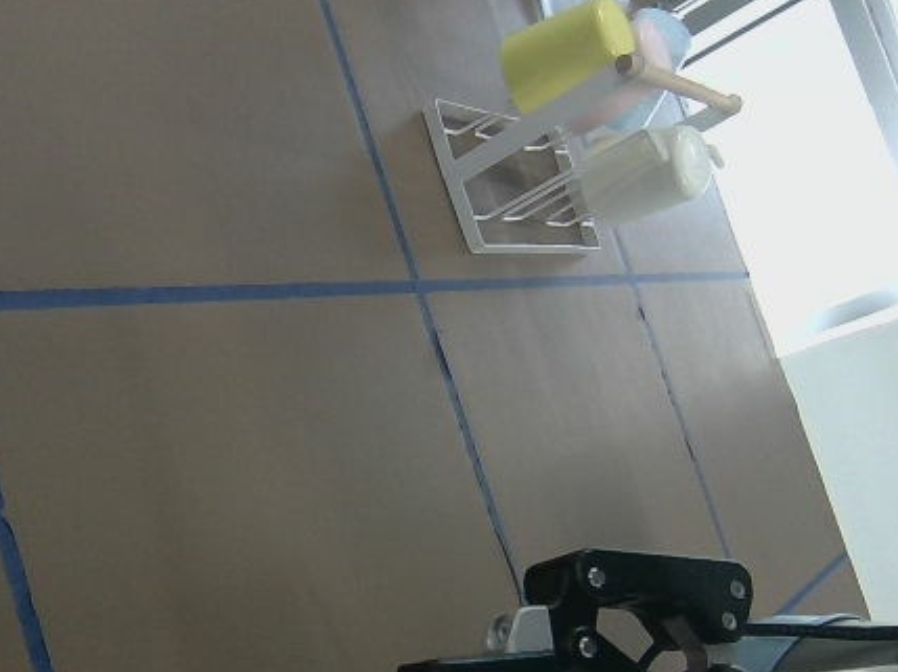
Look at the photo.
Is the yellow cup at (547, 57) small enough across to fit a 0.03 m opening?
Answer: No.
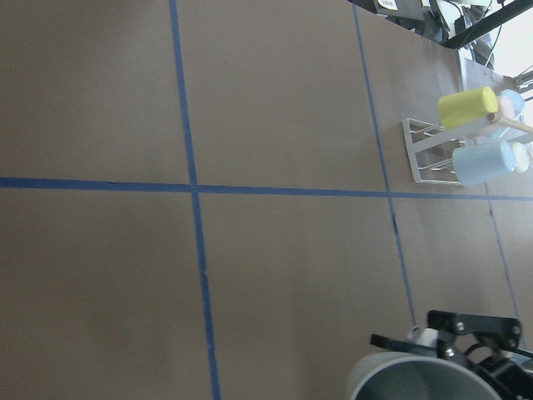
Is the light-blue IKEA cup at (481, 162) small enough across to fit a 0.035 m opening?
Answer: No.
